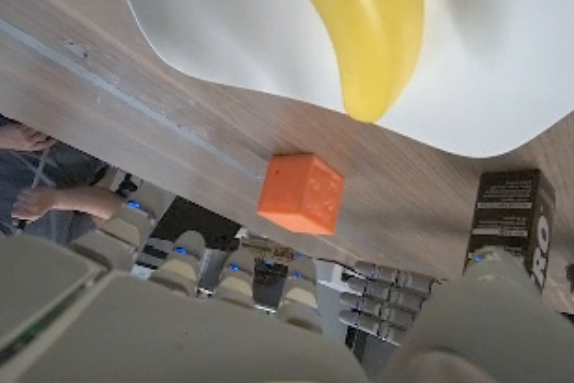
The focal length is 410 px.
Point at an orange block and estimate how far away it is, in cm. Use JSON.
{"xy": [303, 184], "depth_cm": 35.7}
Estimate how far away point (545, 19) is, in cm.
14.5
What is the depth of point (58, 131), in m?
0.502
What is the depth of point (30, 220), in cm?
128.5
